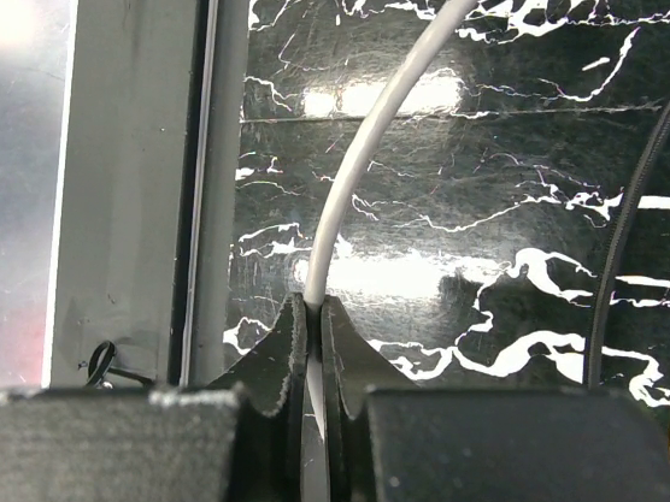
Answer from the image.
Prompt: how far is the spot at pixel [212, 258] from the spot at pixel [604, 181] in real life
Response: 0.227 m

Prompt: Is the gap between the camera and the spot at pixel [422, 55] smaller than 0.2 m?
Response: Yes

Prompt: Of the spot at pixel [133, 335] and the spot at pixel [604, 181], which one is farther from the camera?
Response: The spot at pixel [133, 335]

